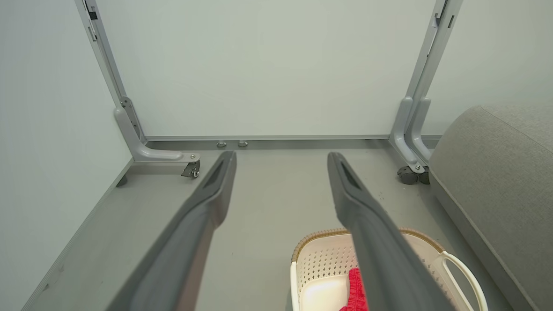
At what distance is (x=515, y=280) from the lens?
1.370 feet

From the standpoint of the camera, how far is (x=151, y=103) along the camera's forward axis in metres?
0.766

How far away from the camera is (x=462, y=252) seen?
590 mm

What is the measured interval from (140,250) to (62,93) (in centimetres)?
41.2

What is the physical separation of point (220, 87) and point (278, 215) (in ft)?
1.470

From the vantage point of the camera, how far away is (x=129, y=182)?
774 mm

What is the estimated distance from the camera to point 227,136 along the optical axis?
862 millimetres

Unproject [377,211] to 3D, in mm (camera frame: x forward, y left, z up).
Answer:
(76, -33, -18)

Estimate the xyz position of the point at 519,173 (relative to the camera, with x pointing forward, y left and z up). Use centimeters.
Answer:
(42.2, -46.7, -3.4)

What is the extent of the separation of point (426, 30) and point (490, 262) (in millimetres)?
641

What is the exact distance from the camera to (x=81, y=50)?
20.05 inches

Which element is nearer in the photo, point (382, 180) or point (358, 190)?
point (358, 190)

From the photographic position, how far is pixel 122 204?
702 mm

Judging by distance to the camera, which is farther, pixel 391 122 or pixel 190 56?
pixel 391 122

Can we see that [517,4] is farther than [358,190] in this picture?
Yes

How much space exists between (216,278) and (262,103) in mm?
538

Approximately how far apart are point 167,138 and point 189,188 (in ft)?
0.760

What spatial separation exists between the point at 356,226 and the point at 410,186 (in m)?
0.822

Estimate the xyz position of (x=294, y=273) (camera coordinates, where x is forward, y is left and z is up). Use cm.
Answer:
(37.8, -2.9, -19.1)

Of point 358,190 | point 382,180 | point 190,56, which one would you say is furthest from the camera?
point 382,180

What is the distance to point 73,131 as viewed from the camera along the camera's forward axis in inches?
19.89

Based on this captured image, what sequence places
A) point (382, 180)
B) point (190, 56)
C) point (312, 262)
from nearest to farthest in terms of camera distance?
point (312, 262) < point (190, 56) < point (382, 180)

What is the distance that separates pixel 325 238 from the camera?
1.520ft
